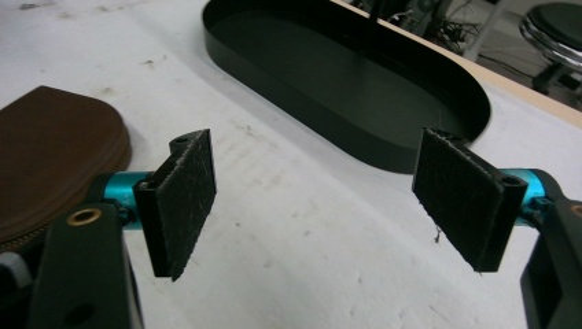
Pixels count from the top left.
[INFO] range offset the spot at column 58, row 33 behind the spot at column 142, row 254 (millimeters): 124
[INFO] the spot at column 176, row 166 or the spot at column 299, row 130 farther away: spot at column 299, row 130
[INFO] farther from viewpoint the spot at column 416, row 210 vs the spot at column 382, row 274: spot at column 416, row 210
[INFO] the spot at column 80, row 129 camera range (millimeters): 192
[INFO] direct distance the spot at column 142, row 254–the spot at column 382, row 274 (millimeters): 145
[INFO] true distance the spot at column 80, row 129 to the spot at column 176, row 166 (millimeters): 155
